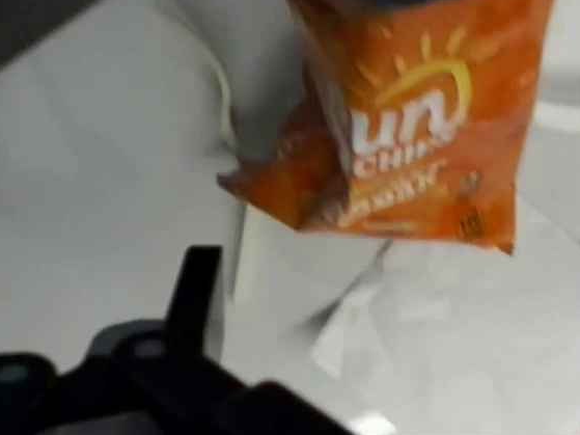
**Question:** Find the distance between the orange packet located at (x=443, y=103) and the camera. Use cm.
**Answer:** 24.4

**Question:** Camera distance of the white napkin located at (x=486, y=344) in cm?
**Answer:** 35.3

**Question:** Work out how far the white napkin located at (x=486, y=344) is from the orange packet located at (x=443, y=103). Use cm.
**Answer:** 15.0

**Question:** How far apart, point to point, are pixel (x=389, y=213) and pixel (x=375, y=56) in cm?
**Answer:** 7.4

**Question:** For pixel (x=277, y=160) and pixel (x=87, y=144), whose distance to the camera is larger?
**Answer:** pixel (x=87, y=144)

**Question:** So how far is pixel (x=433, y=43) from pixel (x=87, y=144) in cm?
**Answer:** 20.2

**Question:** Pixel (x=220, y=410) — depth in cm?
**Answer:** 9.4

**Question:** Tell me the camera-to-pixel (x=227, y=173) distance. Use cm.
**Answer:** 35.8

